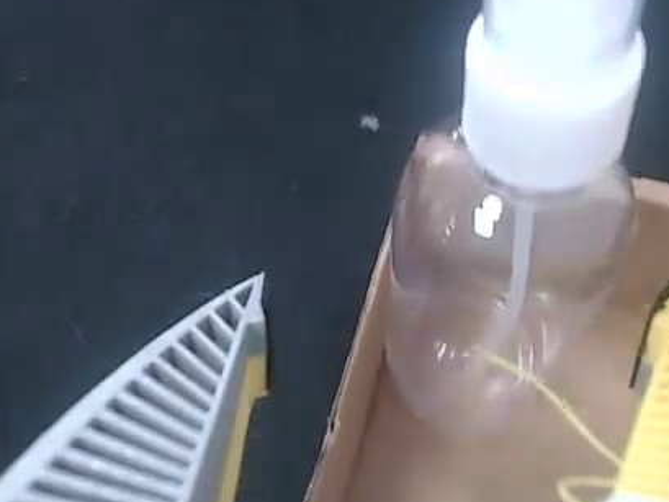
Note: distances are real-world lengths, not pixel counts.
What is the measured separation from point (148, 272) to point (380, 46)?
11.2 cm

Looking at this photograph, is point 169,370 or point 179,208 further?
point 179,208

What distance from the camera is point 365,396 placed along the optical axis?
7.59 inches

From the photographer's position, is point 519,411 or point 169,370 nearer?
point 169,370

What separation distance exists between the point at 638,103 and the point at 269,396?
152 mm

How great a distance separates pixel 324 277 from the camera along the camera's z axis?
0.728 feet

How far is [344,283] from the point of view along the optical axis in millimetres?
220

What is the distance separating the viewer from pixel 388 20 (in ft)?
0.87

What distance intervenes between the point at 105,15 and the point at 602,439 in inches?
8.77

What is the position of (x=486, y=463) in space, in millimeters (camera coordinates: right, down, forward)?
(39, 54, 193)

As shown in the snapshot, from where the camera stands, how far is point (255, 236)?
0.23 m

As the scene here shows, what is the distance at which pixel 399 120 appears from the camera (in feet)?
0.81

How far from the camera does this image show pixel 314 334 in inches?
8.42

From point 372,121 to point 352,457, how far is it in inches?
4.32

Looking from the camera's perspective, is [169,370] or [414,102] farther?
[414,102]

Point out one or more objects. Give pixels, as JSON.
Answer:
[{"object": "clear bottle", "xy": [511, 282]}]

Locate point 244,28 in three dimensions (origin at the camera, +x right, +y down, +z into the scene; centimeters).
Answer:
(-3.3, -8.2, 26.9)

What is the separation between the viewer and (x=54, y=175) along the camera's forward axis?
0.24 m
